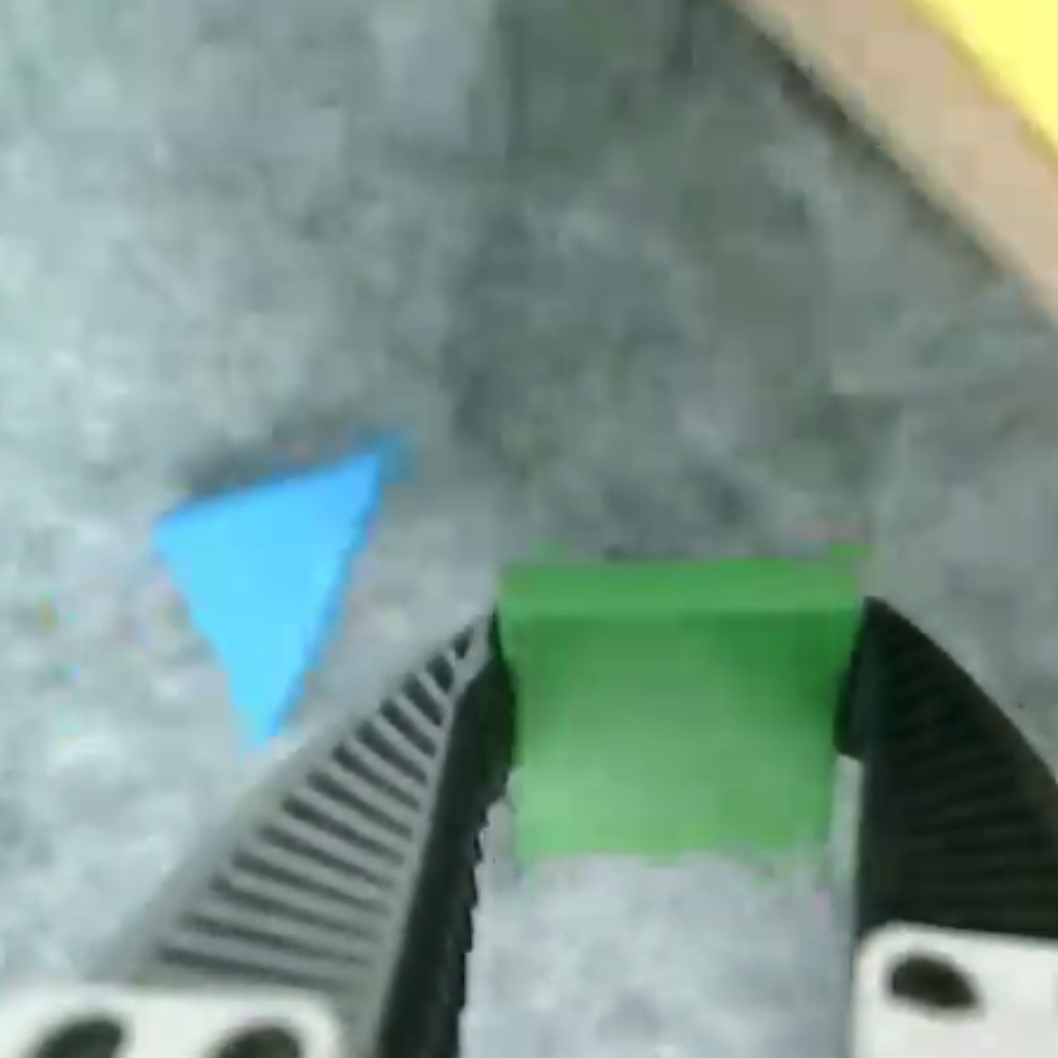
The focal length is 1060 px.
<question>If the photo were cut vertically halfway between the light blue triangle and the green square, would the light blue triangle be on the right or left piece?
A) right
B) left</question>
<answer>B)</answer>
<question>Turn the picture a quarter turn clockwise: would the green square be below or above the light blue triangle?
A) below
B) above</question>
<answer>A)</answer>
